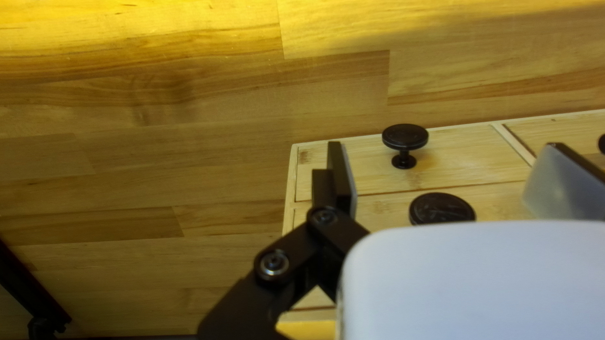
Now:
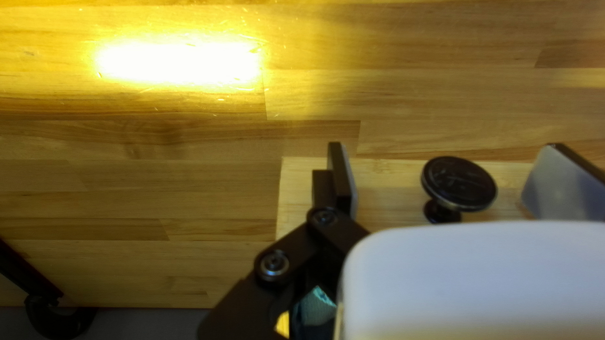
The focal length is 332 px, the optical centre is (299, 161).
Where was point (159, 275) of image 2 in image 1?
[174, 287]
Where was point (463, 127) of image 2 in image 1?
[510, 47]
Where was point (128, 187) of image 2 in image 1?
[137, 165]
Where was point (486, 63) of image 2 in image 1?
out of view
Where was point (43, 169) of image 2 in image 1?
[49, 148]
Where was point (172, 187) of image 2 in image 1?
[185, 161]
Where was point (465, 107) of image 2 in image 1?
[511, 19]
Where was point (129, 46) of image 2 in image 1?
out of view
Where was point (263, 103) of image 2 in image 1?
[279, 37]
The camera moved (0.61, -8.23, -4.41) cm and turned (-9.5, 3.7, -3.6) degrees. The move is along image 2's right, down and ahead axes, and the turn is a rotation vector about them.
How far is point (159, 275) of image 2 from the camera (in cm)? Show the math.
In image 1: (174, 287)
Lens distortion: small
Corrected for the turn = (174, 287) rotated by (9.5, -3.7, 3.6) degrees = (149, 221)
Disparity in y = 221 - 275 = -54 px
Pixels from centre = 221 - 161 = 60 px
Depth = (focal length * move down - pixels from centre * move ahead) / disparity = (332 * (-8.23) - 60 * (-4.41)) / (-54) = (-2732.36 - (-264.6)) / (-54) = -2467.76 / (-54) = 45.7 cm
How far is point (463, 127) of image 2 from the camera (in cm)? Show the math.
In image 1: (510, 47)
Lens distortion: small
Corrected for the turn = (510, 47) rotated by (9.5, -3.7, 3.6) degrees = (503, 1)
Disparity in y = 1 - 127 = -126 px
Pixels from centre = 1 - 161 = -160 px
Depth = (focal length * move down - pixels from centre * move ahead) / disparity = (332 * (-8.23) - (-160) * (-4.41)) / (-126) = (-2732.36 - 705.6) / (-126) = -3437.96 / (-126) = 27.3 cm
